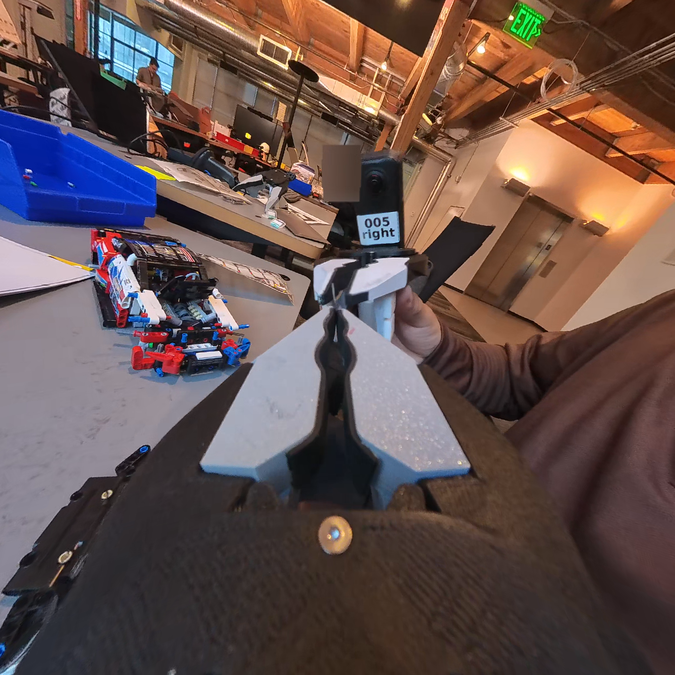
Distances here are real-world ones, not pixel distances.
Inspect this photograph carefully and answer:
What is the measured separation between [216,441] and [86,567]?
2.9 centimetres

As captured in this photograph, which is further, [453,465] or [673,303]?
[673,303]

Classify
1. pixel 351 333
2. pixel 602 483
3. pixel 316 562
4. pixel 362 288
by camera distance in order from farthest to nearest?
pixel 602 483 > pixel 362 288 > pixel 351 333 > pixel 316 562

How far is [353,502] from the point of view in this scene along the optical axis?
0.991ft

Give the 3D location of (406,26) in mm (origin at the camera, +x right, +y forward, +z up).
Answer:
(740, 3019, 3315)

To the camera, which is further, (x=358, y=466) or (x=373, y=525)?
(x=358, y=466)

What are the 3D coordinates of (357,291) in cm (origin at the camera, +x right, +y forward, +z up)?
(1.1, 15.5, 2.5)

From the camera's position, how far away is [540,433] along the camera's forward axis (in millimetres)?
253

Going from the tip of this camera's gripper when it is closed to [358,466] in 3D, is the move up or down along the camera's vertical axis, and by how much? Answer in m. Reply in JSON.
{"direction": "down", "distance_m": 0.049}

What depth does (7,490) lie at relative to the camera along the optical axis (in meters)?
0.16

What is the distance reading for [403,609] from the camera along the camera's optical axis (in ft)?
0.14

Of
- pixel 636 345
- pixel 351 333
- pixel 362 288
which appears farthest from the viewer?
pixel 636 345

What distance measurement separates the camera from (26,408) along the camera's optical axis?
20.7cm

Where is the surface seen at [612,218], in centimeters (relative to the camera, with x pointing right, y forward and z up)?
(480.7, 494.2, 207.1)

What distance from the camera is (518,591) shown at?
4.3 centimetres

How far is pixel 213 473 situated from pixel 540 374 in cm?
41.4

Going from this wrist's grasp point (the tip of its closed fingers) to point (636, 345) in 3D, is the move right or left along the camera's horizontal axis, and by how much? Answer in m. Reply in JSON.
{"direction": "right", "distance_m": 0.266}

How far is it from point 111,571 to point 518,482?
0.261ft

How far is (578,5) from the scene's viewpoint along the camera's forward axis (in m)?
2.75

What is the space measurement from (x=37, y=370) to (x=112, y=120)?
0.94 metres

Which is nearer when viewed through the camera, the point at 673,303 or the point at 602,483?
the point at 602,483

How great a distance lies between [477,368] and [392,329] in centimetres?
22.6

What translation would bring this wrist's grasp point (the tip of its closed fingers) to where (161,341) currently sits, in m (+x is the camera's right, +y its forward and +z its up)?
(-0.182, 0.142, -0.020)

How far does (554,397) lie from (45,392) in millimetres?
442

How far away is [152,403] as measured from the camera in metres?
0.25

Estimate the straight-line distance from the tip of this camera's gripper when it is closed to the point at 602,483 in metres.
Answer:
0.22

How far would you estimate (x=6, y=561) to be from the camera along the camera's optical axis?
142mm
